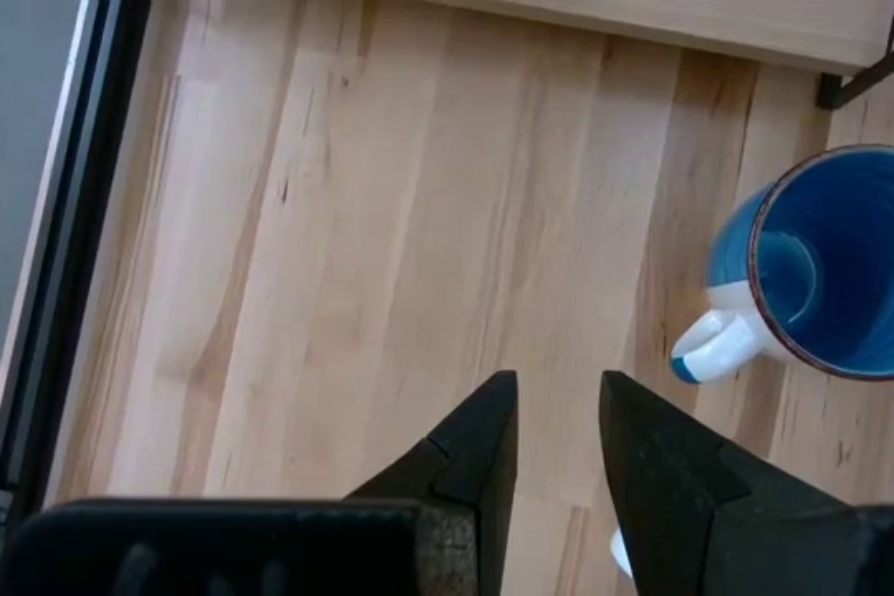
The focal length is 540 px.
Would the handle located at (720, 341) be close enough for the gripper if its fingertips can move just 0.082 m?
no
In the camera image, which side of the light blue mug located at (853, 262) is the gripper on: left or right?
left
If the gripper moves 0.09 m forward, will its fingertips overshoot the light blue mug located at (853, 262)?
no
